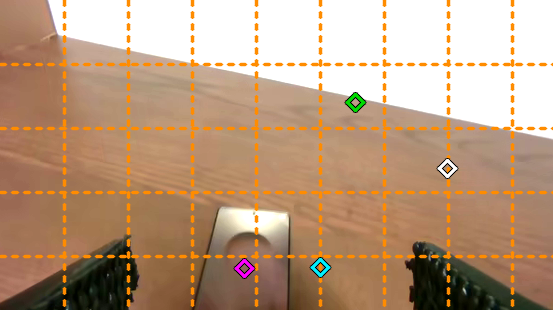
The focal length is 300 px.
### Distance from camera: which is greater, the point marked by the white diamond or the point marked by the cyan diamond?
the point marked by the white diamond

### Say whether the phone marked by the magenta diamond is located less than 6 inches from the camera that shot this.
no

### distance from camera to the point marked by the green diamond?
23.1 inches

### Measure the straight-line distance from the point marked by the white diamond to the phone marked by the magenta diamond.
13.8 inches

